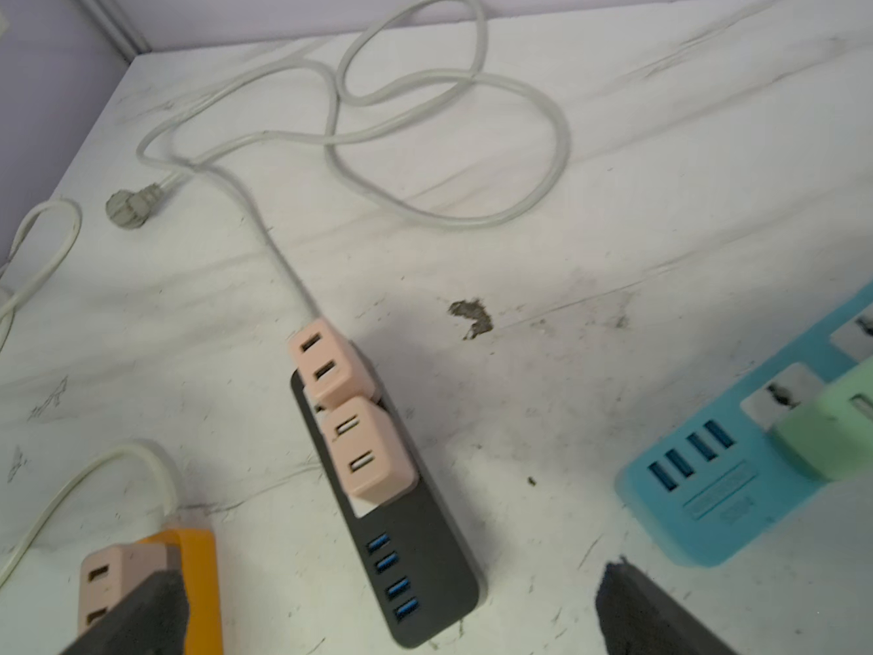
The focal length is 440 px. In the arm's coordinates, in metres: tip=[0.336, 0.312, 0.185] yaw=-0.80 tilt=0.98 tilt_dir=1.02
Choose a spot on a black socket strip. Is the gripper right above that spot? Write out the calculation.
Black socket strip: pixel (432, 568)
Where the gripper would land: (480, 582)
Offset right in the image: about -0.023 m
Offset up in the image: about 0.005 m
Image right, in the arm's axes = (cos(yaw), sin(yaw)) = (cos(-0.80), sin(-0.80)) = (0.697, -0.717)
Image up, in the arm's axes = (-sin(yaw), cos(yaw)) = (0.717, 0.697)
Move = offset right * image right + offset up * image up = -0.023 * (0.697, -0.717) + 0.005 * (0.717, 0.697) = (-0.012, 0.020) m
New position = tip + move = (0.336, 0.312) + (-0.012, 0.020) = (0.324, 0.332) m
Length of the move = sqrt((-0.012)^2 + 0.020^2) = 0.023 m
Lined up (within 0.02 m)? 0.023 >= 0.02, so no
